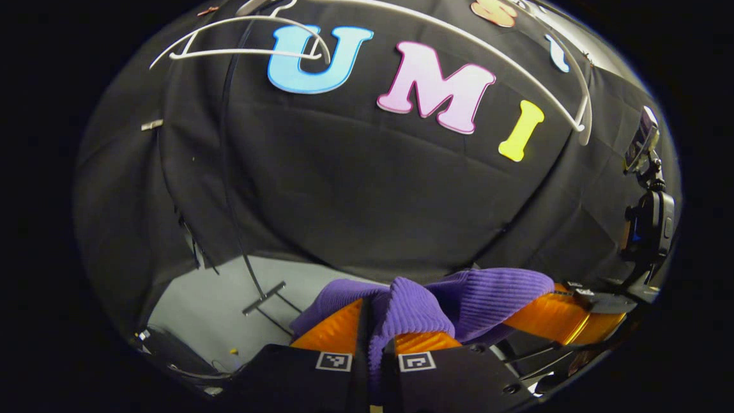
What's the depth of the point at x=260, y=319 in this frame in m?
I'd estimate 0.817 meters.
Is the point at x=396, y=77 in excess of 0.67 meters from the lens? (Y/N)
N
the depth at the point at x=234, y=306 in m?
About 0.831 meters from the camera.
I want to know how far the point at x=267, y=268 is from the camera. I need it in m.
Looks like 1.037 meters.
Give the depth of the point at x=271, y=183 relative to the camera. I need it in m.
Somewhere near 0.698 meters.
